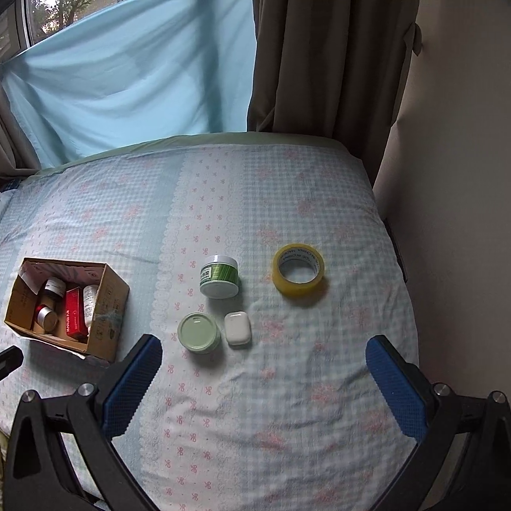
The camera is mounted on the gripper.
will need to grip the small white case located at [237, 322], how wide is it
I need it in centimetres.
about 4.4 centimetres

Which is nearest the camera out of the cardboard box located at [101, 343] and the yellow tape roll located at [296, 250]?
the cardboard box

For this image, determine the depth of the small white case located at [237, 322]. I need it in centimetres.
about 40.8 centimetres

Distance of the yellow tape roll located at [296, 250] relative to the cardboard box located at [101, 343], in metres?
about 0.402 metres

